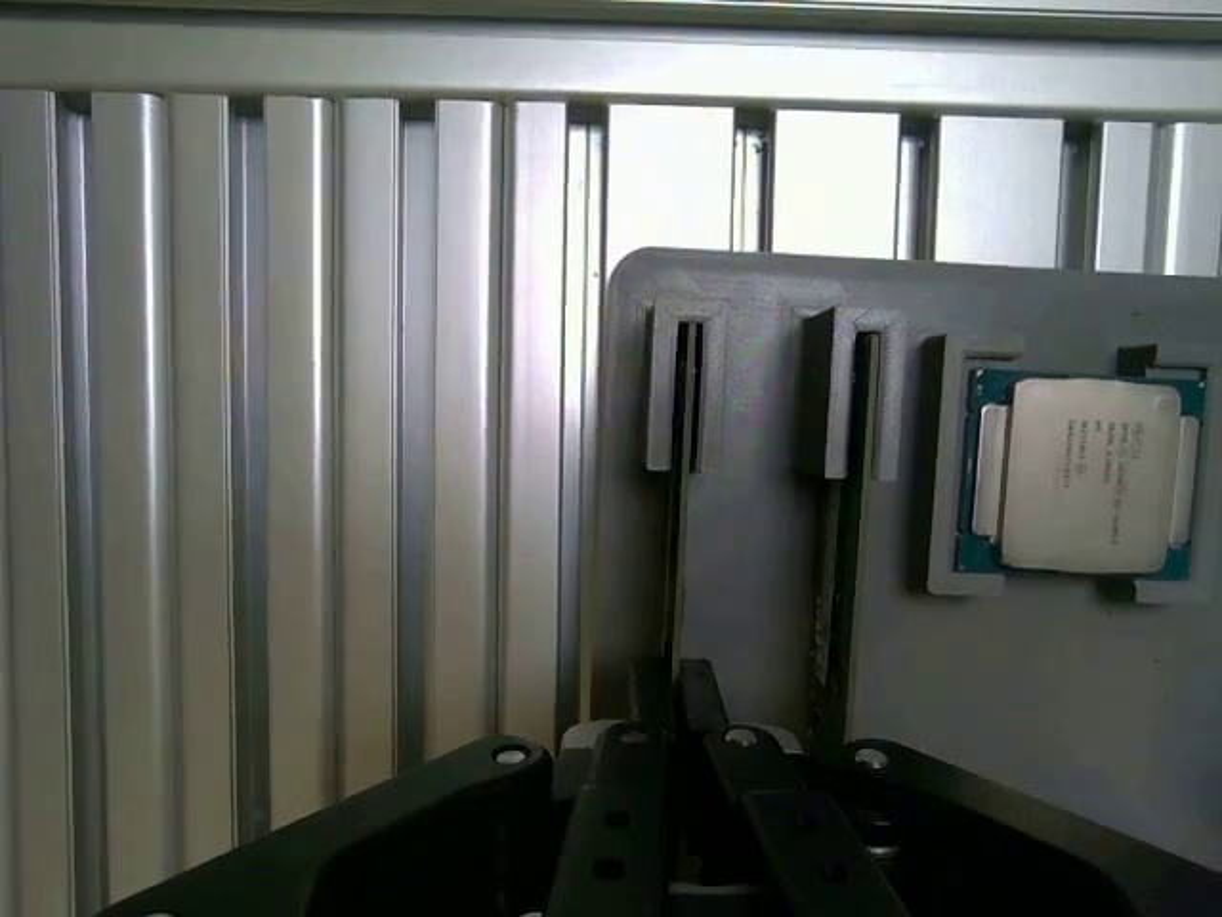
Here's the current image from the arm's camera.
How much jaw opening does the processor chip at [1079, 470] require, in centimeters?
5.1
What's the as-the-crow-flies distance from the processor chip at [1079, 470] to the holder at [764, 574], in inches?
2.8
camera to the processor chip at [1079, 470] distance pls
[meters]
0.162
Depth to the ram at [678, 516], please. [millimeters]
168
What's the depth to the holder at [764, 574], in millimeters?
176
